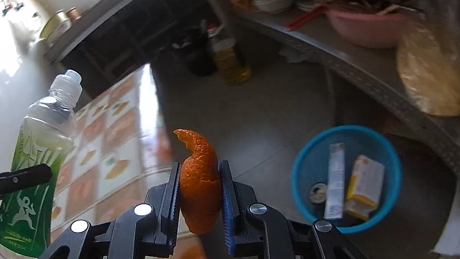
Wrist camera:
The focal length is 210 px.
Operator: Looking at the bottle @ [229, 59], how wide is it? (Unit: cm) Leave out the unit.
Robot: 14.5
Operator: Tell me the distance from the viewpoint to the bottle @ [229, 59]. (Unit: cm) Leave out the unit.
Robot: 106.1
